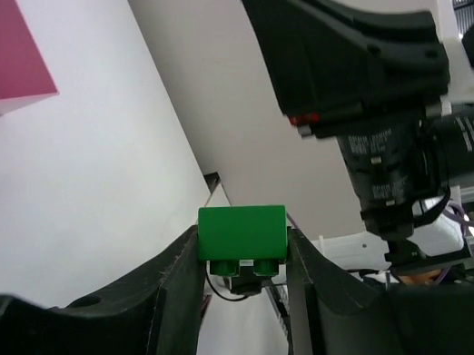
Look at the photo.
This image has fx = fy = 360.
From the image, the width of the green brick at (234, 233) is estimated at 0.019 metres.
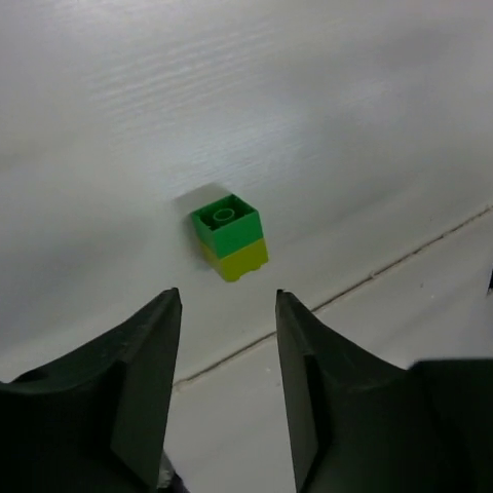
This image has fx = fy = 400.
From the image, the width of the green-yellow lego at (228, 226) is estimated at 0.040 metres.
